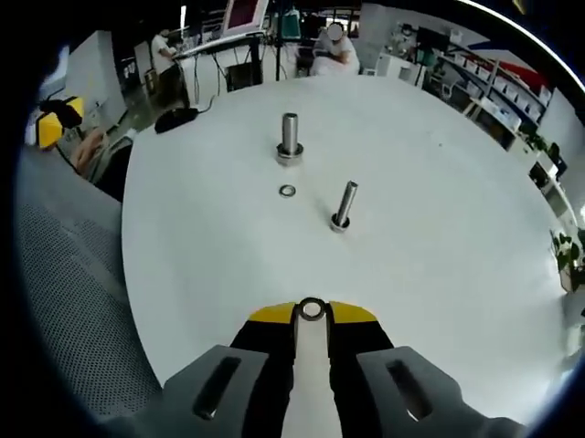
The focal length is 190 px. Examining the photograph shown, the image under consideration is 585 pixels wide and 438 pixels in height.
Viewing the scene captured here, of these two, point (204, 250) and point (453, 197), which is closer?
point (204, 250)

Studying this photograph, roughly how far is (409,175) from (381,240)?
132 millimetres

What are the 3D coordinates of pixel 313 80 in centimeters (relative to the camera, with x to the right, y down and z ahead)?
(2.5, -44.7, 51.7)

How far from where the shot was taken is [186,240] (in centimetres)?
17.7

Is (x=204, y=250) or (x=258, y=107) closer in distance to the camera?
(x=204, y=250)

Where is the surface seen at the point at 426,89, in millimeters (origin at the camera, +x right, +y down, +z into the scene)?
(2873, -3051, 3188)

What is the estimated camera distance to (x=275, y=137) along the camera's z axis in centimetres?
29.0

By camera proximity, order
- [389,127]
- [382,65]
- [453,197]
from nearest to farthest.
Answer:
[453,197] → [389,127] → [382,65]

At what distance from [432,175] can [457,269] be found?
162mm

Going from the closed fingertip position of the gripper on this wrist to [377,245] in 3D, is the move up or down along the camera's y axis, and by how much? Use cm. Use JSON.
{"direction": "up", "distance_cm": 2.7}

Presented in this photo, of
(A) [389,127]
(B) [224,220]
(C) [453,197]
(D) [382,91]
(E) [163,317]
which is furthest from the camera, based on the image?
(D) [382,91]

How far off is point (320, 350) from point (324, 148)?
10.19 inches

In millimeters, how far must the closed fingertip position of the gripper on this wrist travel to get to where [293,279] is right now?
42

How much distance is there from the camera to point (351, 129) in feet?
1.052

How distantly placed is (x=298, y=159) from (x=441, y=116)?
58.1cm

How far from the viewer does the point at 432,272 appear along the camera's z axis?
0.169 m

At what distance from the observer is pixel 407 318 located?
0.468ft

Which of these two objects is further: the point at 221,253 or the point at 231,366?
the point at 221,253

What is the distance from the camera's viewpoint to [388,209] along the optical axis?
0.704 feet

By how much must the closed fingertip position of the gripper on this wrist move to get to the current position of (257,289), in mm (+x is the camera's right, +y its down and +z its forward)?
(-54, 8, 28)

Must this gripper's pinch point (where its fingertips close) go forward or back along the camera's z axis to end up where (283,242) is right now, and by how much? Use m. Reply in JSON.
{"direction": "forward", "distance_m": 0.056}

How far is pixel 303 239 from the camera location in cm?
18.7

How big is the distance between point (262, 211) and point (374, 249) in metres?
0.123

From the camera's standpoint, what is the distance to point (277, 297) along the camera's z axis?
0.153m

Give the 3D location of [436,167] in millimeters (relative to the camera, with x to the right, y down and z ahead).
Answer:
(230, -88, 278)

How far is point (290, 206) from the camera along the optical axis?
209mm

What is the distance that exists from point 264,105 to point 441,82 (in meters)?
5.040
